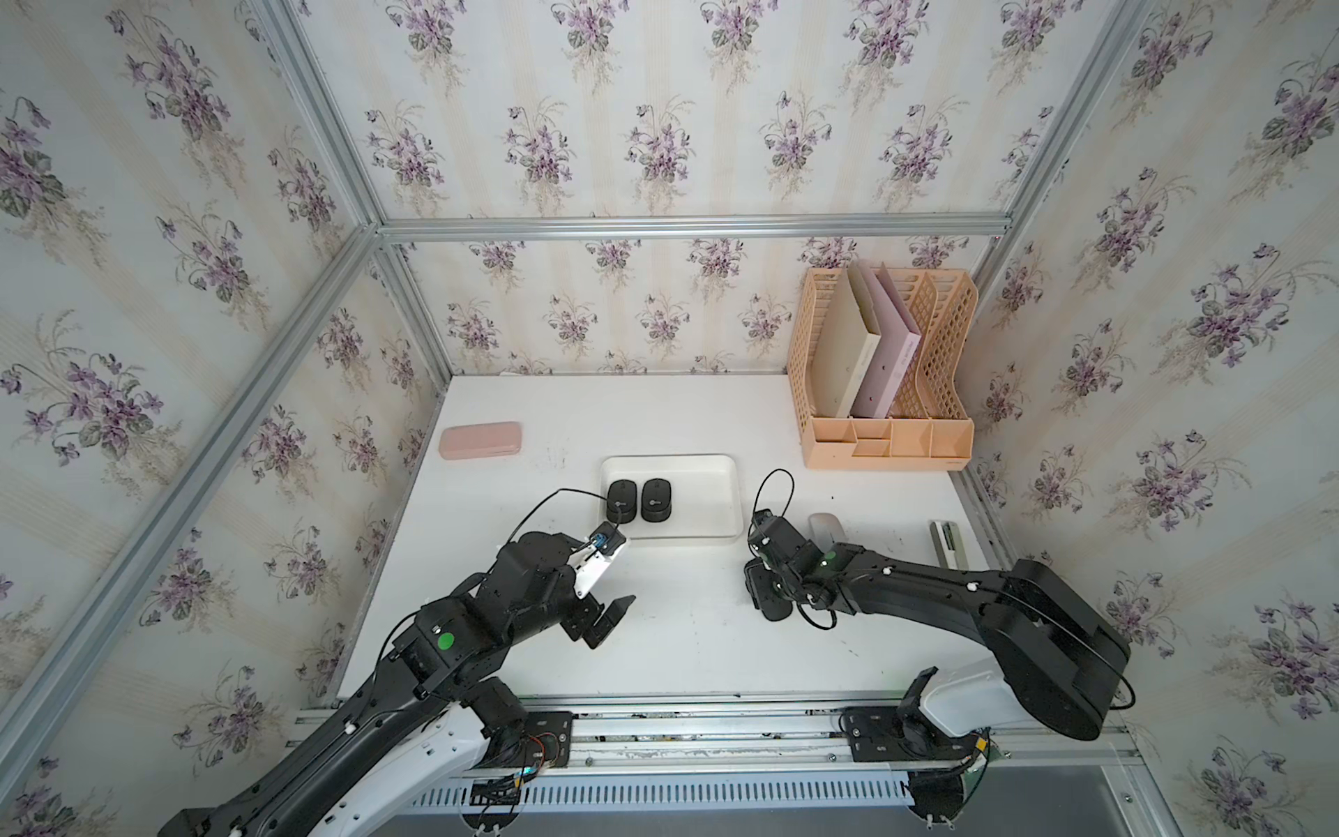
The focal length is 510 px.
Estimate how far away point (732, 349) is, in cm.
122.7
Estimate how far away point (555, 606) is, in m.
0.583
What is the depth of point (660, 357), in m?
1.242
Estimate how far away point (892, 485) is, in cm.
102.3
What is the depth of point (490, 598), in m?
0.520
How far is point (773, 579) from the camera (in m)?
0.776
